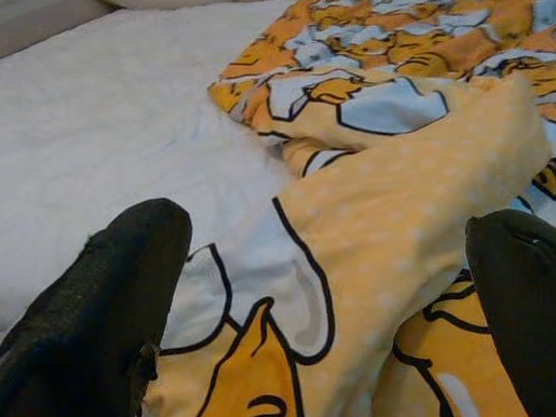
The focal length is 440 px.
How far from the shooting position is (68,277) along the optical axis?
0.070 meters

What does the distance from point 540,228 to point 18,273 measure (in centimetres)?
50.8

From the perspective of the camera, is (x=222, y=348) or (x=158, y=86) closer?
(x=222, y=348)

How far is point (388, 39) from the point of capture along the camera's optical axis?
2.579 feet

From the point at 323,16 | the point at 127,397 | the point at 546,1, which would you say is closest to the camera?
the point at 127,397

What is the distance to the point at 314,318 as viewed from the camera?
308mm

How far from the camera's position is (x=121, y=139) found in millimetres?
659

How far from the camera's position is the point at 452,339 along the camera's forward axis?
0.289 metres

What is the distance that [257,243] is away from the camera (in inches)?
14.55

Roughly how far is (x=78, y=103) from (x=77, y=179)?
290 mm

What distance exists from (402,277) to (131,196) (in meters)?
0.358

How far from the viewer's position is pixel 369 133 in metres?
0.453

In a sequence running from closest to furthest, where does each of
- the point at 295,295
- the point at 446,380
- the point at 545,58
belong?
the point at 446,380
the point at 295,295
the point at 545,58

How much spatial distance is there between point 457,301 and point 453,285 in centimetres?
1.3

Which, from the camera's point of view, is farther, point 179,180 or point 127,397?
point 179,180

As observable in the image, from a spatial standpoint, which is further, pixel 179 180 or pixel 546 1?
pixel 546 1

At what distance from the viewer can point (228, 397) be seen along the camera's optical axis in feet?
1.045

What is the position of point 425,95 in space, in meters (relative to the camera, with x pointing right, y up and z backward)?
(0.163, 0.124, -0.479)

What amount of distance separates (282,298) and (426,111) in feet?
0.846

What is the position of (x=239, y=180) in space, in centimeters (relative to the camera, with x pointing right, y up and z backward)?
(-4.5, 3.2, -51.8)

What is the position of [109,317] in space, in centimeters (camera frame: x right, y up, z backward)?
(-2.4, -1.6, -6.5)

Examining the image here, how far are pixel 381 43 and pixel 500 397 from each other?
66.0 cm

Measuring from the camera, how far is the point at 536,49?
26.77 inches
